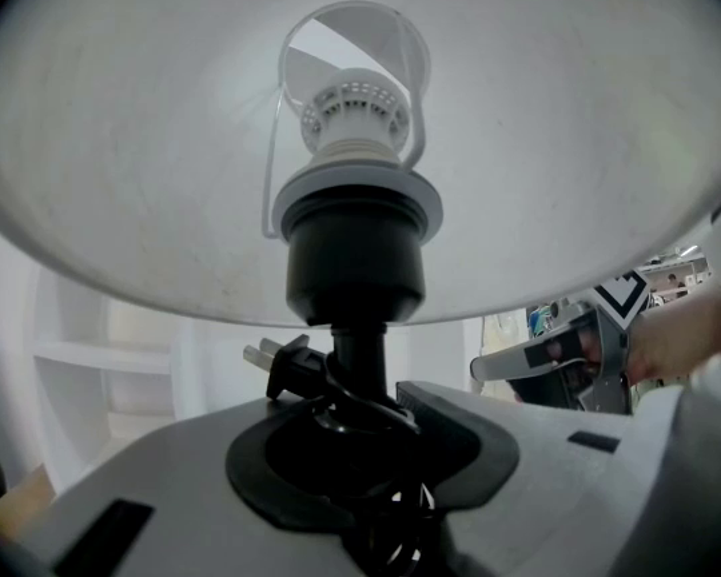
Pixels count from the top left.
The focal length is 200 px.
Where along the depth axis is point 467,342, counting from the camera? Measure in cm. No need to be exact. Point 467,342 has a depth from the camera of 59 cm.
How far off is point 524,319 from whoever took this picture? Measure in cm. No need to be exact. In camera coordinates, point 524,319 has a depth of 171 cm.
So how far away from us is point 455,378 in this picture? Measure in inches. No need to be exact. From the viewpoint of this photo, point 455,378 is 23 in away.
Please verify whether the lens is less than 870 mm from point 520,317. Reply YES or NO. NO
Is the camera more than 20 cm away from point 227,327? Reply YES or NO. YES
